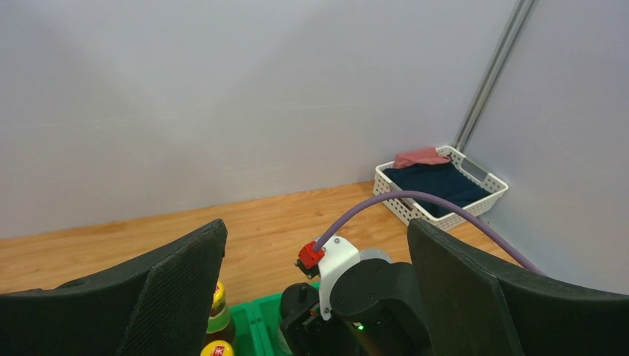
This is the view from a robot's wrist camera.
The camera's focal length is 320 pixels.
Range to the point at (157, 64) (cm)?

about 52.1 centimetres

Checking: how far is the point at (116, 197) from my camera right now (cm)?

about 64.0 centimetres

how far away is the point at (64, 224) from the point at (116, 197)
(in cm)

about 11.4 centimetres

